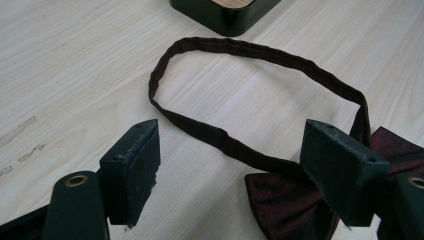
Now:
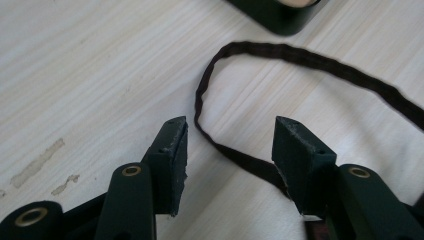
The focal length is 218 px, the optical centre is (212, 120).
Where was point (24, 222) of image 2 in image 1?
on the gripper
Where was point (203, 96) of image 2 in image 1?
[160, 81]
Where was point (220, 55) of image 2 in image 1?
[174, 48]
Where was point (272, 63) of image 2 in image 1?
[220, 56]
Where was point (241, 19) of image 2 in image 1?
[196, 26]
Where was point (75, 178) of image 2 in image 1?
[41, 147]
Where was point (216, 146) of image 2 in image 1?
[167, 117]
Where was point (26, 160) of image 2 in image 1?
out of view
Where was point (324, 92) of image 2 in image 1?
[264, 75]
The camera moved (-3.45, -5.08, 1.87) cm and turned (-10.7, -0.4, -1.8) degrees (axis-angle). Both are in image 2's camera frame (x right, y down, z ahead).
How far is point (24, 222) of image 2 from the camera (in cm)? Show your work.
Match in image 1: it moves with the camera, so can't triangulate
Estimated depth ≈ 5.1 cm
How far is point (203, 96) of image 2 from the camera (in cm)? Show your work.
Match in image 1: (160, 81)
Lens distortion: small
Corrected for the turn = (160, 81) rotated by (10.7, 0.4, 1.8) degrees = (161, 35)
Parallax in y = 35 - 96 = -61 px
Pixels from centre = 35 - 120 = -85 px
Depth = (focal length · move down - pixels from centre · move ahead) / parallax = (218 · (-5.08) - (-85) · 1.87) / (-61) = (-1107.44 - (-158.95)) / (-61) = -948.49 / (-61) = 15.5 cm
